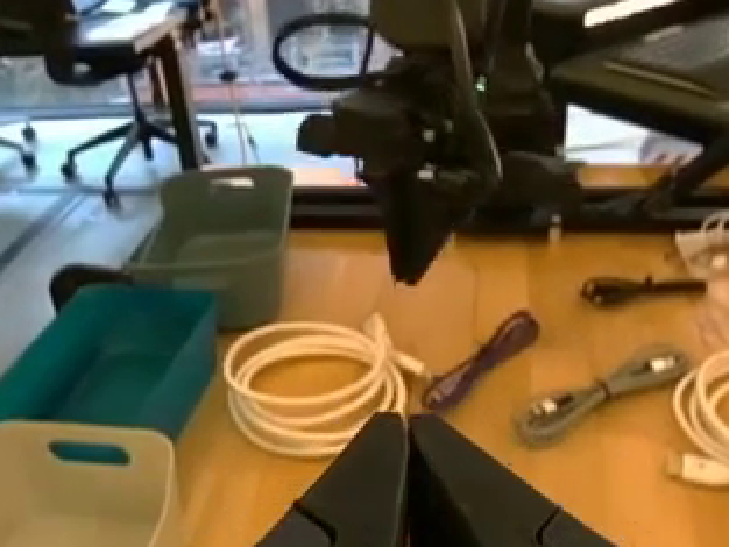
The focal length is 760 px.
Comparing how far the spot at pixel [278, 292] and the spot at pixel [208, 96] are from the camera, the farther is the spot at pixel [208, 96].
Comparing how far the spot at pixel [259, 133] and the spot at pixel [166, 380] are from the camera, the farther is the spot at pixel [259, 133].
Comparing how far the spot at pixel [376, 226] and the spot at pixel [667, 541] are from the camera, the farther is the spot at pixel [376, 226].
In this image, the depth of the spot at pixel [182, 187] is roughly 31.1 inches.
